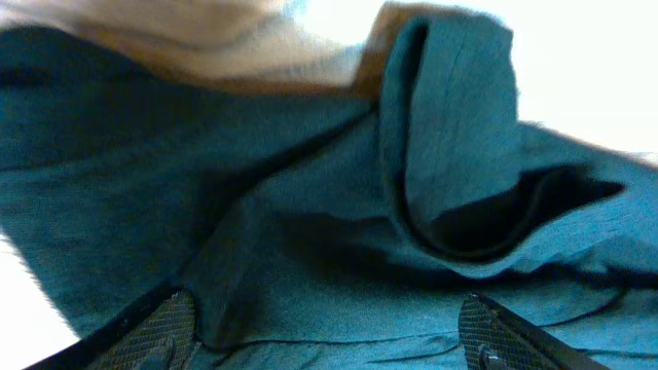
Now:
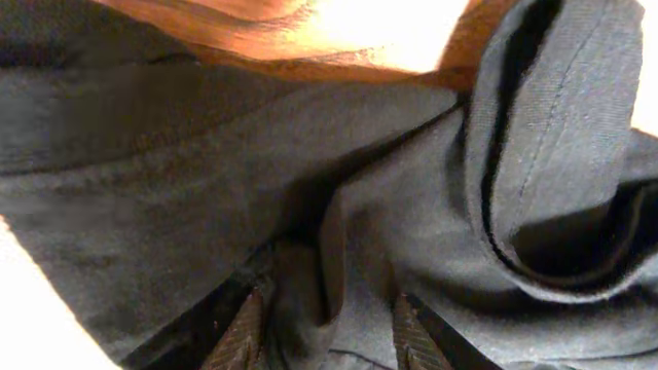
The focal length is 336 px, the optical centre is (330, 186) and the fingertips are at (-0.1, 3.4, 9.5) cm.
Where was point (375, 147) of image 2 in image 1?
[304, 145]
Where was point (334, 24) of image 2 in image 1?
[270, 47]
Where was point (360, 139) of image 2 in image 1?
[289, 139]
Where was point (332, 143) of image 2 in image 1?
[265, 142]
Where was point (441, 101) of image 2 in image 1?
[357, 106]
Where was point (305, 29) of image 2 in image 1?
[247, 52]
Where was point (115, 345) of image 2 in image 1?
[82, 320]
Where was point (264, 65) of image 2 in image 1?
[215, 81]
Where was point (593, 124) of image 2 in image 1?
[484, 123]
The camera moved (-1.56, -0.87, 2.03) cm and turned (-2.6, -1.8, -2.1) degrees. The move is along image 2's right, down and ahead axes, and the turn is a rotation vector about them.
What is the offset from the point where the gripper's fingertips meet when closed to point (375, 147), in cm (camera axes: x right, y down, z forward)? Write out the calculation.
Match in image 1: (304, 145)
Lens distortion: small
Without the rotation = (304, 145) rotated by (2.6, 1.8, 2.1) degrees = (316, 129)
Parallax in x = 316 - 375 = -59 px
Pixels from centre = 316 - 330 = -14 px
Depth = (focal length * move right - pixels from centre * move ahead) / parallax = (336 * (-1.56) - (-14) * 2.03) / (-59) = (-524.16 - (-28.42)) / (-59) = -495.74 / (-59) = 8.4 cm
Right of the camera = (x - centre x) * depth / focal length = (375 - 330) * 8.4 / 336 = 1.1 cm
Down from the camera = (y - centre y) * depth / focal length = (147 - 186) * 8.4 / 336 = -1.0 cm
From the fingertips = (right, down, depth) - fingertips = (1.1, -1.0, 8.4) - (-0.1, 3.4, 9.5) = (1.2, -4.4, -1.1) cm
Between the fingers? no
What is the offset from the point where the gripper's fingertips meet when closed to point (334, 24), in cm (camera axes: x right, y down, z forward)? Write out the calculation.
Match in image 1: (270, 47)
Lens distortion: small
Without the rotation = (270, 47) rotated by (2.6, 1.8, 2.1) degrees = (285, 28)
Parallax in x = 285 - 334 = -49 px
Pixels from centre = 285 - 330 = -45 px
Depth = (focal length * move right - pixels from centre * move ahead) / parallax = (336 * (-1.56) - (-45) * 2.03) / (-49) = (-524.16 - (-91.35)) / (-49) = -432.81 / (-49) = 8.8 cm
Right of the camera = (x - centre x) * depth / focal length = (334 - 330) * 8.8 / 336 = 0.1 cm
Down from the camera = (y - centre y) * depth / focal length = (24 - 186) * 8.8 / 336 = -4.2 cm
From the fingertips = (right, down, depth) - fingertips = (0.1, -4.2, 8.8) - (-0.1, 3.4, 9.5) = (0.2, -7.6, -0.7) cm
Between the fingers? no
